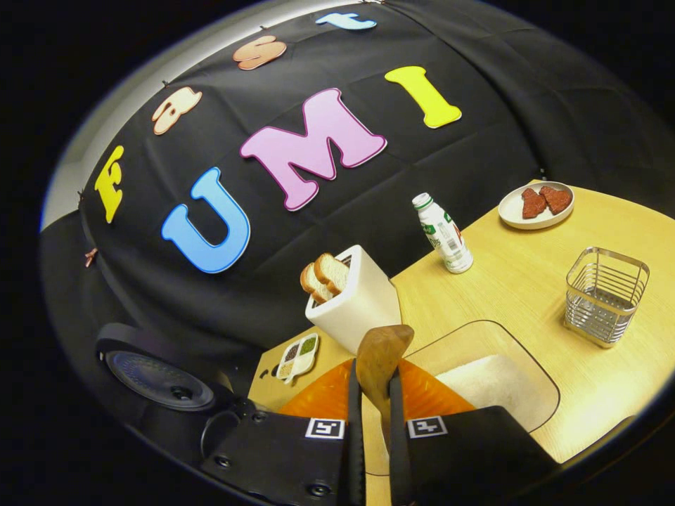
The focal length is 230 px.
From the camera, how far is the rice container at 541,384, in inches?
The depth is 5.3 inches.

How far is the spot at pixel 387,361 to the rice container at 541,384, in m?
About 0.235 meters.

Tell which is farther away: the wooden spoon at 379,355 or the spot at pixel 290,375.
Probably the spot at pixel 290,375.

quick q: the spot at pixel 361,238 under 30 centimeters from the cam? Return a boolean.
false

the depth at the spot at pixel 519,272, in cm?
The spot at pixel 519,272 sits about 31.3 centimeters away.

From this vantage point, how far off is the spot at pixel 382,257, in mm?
687 millimeters, roughly.

